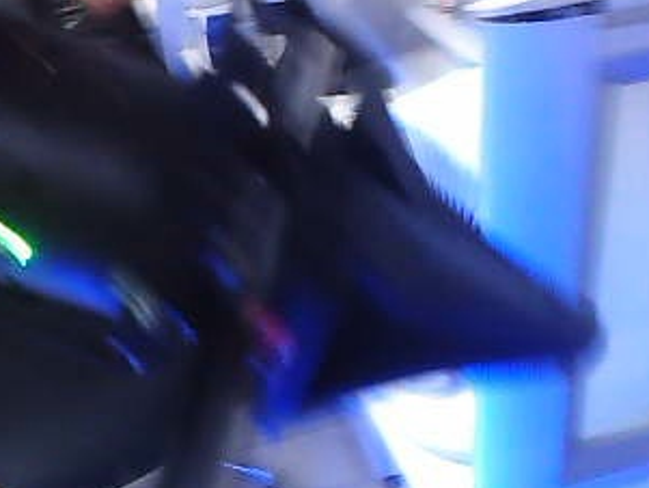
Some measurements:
Input: Guess how far the spot at (188, 448) is from the lens. Report lengths in cm.
Output: 19.5 centimetres.
Input: How far away does the spot at (643, 385) sit from the point where this was shot, in cm?
Output: 60.7 centimetres.
Input: What is the distance between the camera and the spot at (598, 7), in cm?
Output: 45.9 centimetres.
Input: Okay, the spot at (553, 3) versus the spot at (214, 102): which one's closer to the camera?
Output: The spot at (214, 102).
Input: How far apart are the spot at (35, 122) and the spot at (553, 3) in real space, point to point, in cm?
Output: 31.1 centimetres.
